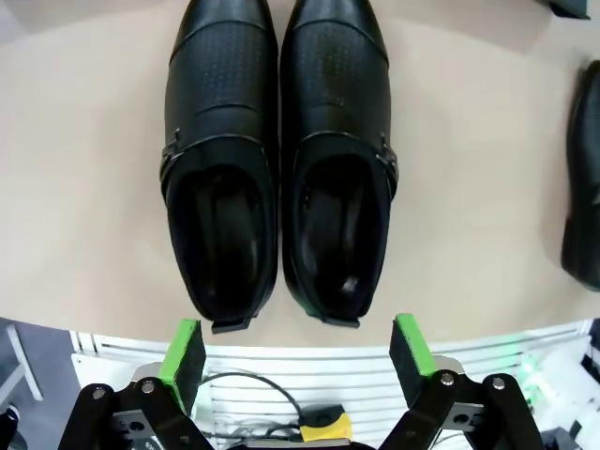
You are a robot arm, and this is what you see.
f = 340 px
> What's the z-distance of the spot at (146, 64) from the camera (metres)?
0.243 metres
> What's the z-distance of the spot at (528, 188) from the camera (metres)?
0.305 metres
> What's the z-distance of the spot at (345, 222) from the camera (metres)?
0.194 metres
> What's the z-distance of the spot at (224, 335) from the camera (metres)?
0.309 metres
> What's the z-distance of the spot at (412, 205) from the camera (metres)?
0.296 metres
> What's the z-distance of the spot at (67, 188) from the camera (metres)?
0.260 metres
